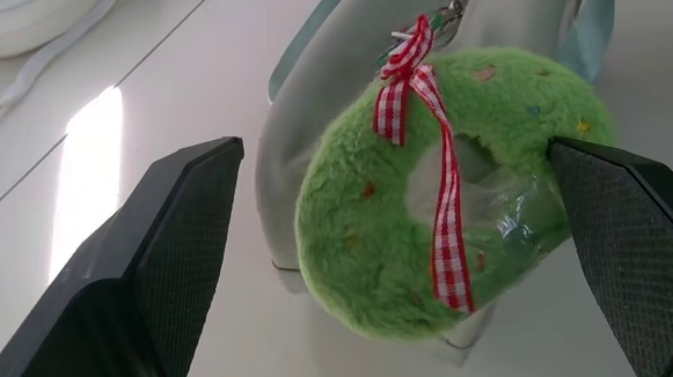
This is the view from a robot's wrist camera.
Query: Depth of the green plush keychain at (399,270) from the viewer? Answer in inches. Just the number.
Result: 4.1
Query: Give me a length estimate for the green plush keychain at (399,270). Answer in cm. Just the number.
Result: 7.8
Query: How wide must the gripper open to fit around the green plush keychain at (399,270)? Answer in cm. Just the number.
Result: 5.4
